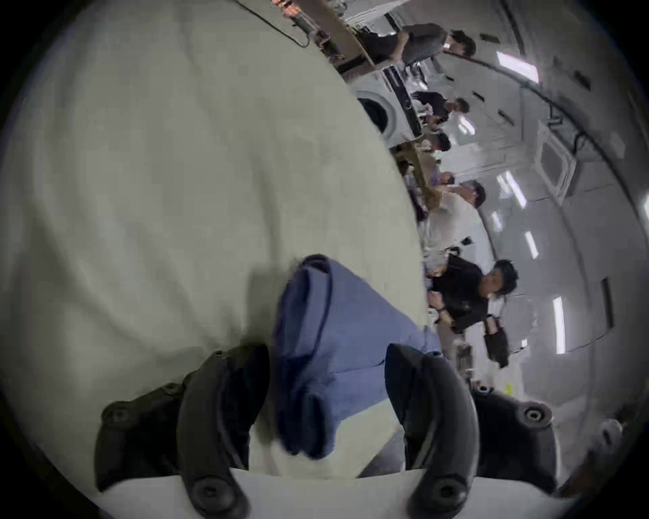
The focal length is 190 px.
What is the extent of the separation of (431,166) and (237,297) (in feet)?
7.041

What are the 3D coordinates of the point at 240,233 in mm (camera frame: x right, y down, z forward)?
(-49, -16, 104)

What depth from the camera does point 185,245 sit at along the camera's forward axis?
0.248 ft

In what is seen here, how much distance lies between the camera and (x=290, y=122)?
0.549 feet

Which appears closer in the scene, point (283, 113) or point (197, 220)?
point (197, 220)

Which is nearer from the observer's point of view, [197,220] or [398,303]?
[197,220]

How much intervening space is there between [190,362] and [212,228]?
6.8cm

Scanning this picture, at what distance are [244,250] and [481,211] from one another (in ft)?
27.364

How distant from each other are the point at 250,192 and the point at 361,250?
18.0 centimetres

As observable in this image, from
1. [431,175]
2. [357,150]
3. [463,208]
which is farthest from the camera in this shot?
[431,175]

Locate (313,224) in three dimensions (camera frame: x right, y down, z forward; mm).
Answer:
(-10, -32, 171)

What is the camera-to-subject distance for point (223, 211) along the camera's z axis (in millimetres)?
96

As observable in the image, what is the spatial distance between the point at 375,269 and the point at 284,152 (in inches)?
8.70

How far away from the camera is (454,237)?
142.0 cm

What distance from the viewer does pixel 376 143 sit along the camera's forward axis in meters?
0.718

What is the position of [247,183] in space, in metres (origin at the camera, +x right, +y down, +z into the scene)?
(-0.051, -0.050, 0.113)

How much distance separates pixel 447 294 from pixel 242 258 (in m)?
1.366

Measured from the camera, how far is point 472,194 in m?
1.277

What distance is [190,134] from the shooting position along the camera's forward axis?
7.8 cm

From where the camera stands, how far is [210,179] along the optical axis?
90 millimetres

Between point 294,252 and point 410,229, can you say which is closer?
point 294,252

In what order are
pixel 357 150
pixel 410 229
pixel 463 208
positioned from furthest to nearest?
1. pixel 463 208
2. pixel 410 229
3. pixel 357 150

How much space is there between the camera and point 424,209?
59.86 inches
